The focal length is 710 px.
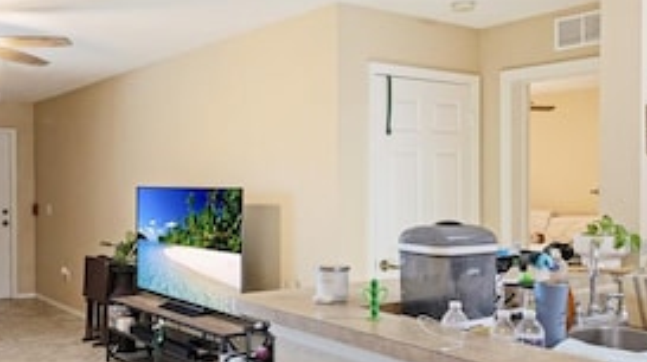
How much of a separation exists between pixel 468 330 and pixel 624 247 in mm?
1374

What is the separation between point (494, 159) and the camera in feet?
15.3

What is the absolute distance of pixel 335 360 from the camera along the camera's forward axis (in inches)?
72.7

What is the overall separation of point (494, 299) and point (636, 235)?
117 centimetres

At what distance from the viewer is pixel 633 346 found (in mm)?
2373

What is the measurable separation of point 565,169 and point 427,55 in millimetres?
3579

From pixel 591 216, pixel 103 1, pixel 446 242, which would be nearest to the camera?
pixel 446 242

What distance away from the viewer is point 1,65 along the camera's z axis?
5.63 meters

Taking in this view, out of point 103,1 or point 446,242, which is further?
point 103,1

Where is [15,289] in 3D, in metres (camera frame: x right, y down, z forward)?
(-3.69, 1.30, 8.10)

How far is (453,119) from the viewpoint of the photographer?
15.1 ft

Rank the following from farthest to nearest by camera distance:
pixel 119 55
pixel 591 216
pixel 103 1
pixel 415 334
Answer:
pixel 591 216 > pixel 119 55 > pixel 103 1 > pixel 415 334

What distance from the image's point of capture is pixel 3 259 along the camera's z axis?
8.04m

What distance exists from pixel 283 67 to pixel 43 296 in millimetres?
5122

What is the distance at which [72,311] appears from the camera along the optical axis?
7.21 m

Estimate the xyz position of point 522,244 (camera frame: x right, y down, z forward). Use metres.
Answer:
(1.19, 0.39, 4.59)

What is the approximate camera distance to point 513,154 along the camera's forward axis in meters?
4.65

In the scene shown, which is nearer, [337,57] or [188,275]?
[337,57]

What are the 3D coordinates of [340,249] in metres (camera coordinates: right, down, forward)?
(0.07, 0.38, 3.99)

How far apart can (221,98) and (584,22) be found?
7.52ft

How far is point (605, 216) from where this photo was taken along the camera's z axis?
317cm

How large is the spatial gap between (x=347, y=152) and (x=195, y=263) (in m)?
1.37

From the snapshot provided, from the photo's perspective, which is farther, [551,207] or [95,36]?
[551,207]
